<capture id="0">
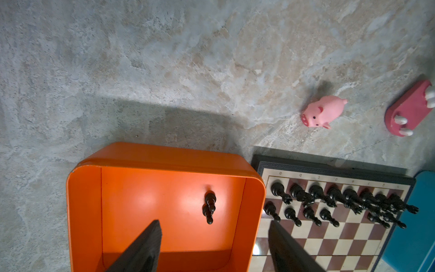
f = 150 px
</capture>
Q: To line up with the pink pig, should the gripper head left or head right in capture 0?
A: Right
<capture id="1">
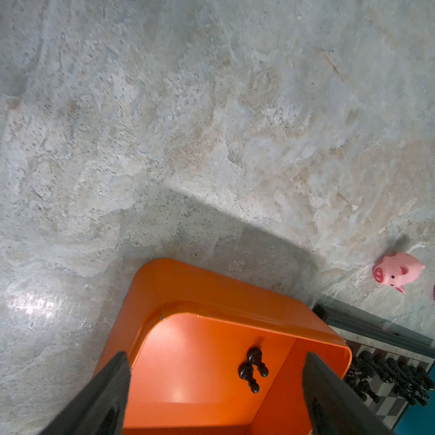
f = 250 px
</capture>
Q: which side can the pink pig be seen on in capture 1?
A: Right
